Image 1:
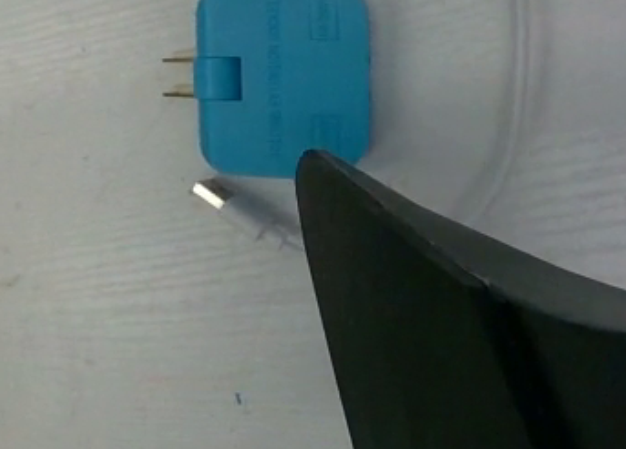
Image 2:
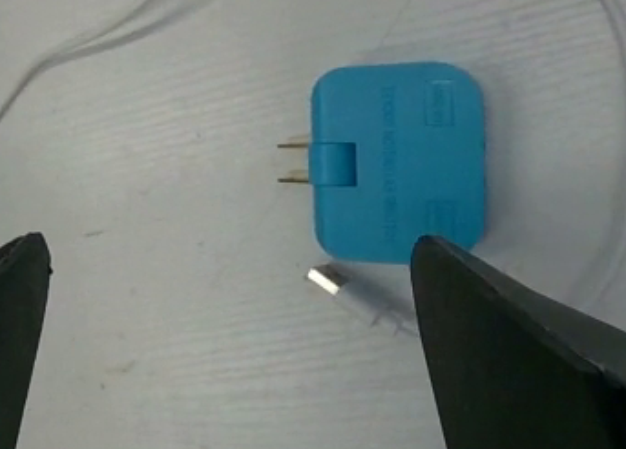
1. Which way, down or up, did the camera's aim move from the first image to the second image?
up
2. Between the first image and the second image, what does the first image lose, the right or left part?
left
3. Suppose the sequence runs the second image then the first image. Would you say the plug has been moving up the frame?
yes
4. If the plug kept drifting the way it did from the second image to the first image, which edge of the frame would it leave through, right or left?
left
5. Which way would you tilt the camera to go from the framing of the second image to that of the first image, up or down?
down
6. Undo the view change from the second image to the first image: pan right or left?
left
